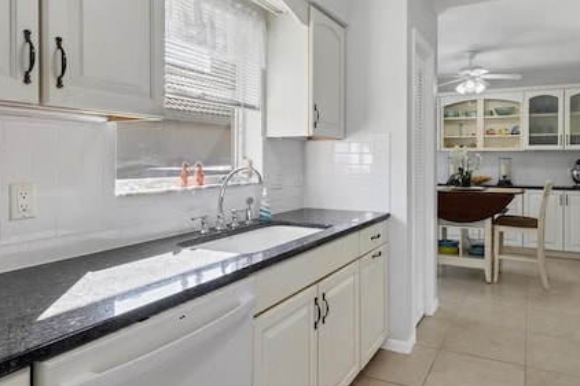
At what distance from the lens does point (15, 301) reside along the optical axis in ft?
3.73

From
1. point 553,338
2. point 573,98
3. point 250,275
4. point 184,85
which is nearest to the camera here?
point 250,275

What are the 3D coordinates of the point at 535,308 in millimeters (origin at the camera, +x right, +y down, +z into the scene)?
(2032, 957, 3258)

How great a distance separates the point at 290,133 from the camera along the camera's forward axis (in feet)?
8.15

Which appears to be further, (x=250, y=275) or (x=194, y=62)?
(x=194, y=62)

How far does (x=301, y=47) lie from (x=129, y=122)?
1102 millimetres

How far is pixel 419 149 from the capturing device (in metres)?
2.96

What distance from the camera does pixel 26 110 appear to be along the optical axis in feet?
4.39

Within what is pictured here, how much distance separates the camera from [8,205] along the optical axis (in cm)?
142

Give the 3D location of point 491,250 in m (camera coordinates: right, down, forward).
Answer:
(2.03, 0.58, 3.97)

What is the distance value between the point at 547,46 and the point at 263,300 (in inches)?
171

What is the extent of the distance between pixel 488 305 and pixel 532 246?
2164 millimetres

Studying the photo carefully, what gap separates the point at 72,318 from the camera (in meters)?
1.01

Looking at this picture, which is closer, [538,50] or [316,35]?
[316,35]

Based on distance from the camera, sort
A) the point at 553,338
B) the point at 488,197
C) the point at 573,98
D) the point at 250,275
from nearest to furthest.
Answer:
the point at 250,275
the point at 553,338
the point at 488,197
the point at 573,98

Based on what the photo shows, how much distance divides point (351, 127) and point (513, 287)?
95.1 inches

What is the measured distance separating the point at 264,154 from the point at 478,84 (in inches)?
114

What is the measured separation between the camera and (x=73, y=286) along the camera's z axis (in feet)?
4.10

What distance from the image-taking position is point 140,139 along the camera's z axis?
1948mm

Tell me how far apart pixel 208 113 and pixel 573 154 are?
4.97m

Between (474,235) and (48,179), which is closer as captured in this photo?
(48,179)

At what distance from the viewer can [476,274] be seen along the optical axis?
433cm

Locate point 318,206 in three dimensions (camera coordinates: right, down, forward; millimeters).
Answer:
(208, 89, 2886)
